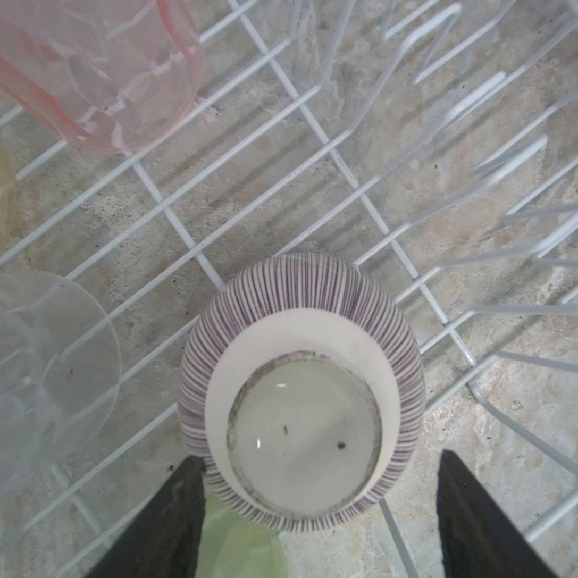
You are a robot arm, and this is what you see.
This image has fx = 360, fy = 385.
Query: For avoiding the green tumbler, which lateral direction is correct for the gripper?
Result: Right
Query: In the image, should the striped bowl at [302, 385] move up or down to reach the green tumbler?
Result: Down
